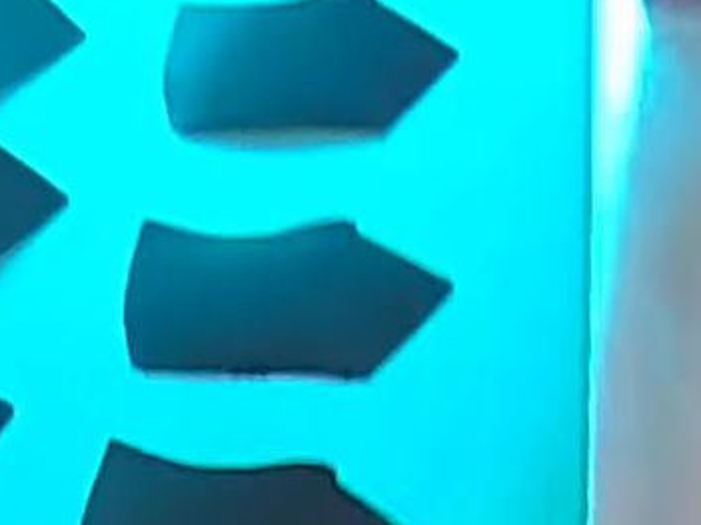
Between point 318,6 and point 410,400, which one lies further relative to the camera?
point 318,6

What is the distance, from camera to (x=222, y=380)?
61.7 centimetres

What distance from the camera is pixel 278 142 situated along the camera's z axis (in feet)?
2.233

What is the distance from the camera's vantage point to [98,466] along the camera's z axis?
1.961 ft

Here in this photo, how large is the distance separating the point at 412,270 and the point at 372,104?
3.61 inches

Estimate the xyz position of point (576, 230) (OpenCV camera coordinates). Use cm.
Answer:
(9.7, -1.4, 63.5)

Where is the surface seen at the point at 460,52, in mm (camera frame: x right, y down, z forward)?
(52, -100, 696)

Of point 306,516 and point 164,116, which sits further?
point 164,116

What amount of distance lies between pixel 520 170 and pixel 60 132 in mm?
213

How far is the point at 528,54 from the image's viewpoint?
68.9 cm

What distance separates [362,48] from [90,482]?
0.248 meters

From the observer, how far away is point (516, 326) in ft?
2.028

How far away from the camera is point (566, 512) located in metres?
0.572

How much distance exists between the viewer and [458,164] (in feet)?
2.183

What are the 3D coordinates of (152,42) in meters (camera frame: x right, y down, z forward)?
(-0.097, -0.107, 0.705)

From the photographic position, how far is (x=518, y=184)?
65.4 cm

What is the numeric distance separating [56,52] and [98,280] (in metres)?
0.130

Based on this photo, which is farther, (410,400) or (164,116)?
(164,116)

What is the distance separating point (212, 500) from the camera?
0.592 m

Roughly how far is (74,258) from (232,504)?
13.7cm

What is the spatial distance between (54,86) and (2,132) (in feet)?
0.130
